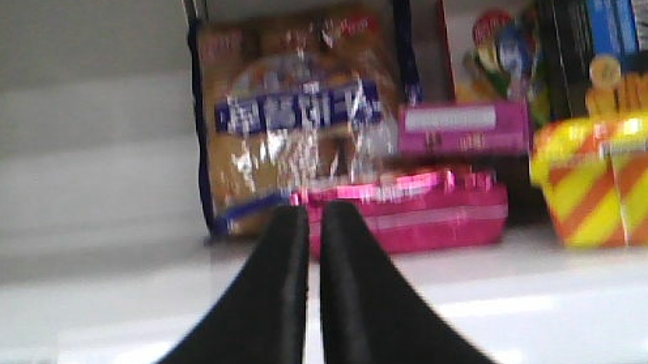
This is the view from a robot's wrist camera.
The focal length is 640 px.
<question>How far is the biscuit bag at 291,118 in front of your fingers, counting only the direction they point?
A) 813 mm
B) 387 mm</question>
<answer>B) 387 mm</answer>
<question>If I wanted my jaws lined up with the biscuit bag at 291,118, how far would I slide sideways?</question>
<answer>11 mm left</answer>
